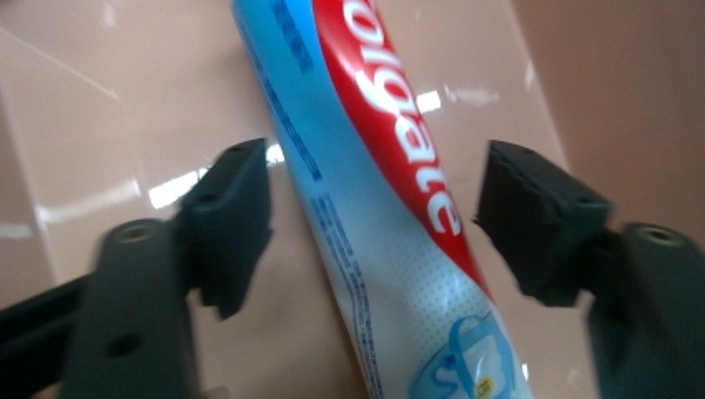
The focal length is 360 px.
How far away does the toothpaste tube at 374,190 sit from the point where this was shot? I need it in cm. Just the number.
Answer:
10.7
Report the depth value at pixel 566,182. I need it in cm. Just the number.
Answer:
9.0
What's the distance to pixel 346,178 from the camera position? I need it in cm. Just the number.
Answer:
11.0
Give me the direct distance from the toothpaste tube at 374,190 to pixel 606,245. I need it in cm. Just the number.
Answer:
5.8
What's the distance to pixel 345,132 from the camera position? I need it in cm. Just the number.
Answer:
10.7
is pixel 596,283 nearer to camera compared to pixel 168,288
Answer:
no
